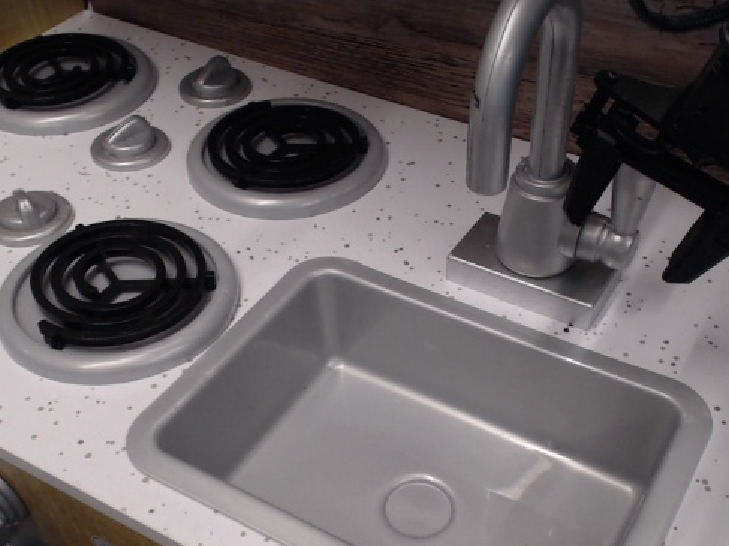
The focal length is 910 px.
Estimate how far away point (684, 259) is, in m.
0.413
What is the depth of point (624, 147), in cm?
38.7
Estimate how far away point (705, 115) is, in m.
0.362
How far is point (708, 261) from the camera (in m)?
0.402
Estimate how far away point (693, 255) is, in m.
0.403
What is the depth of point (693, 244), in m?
0.413
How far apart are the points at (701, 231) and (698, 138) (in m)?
0.057
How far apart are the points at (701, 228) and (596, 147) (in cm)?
6.9
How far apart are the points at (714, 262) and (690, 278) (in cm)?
1.5
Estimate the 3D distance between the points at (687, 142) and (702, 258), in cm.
5.6
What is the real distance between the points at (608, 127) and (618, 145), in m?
0.009
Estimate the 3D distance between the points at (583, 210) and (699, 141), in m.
0.062
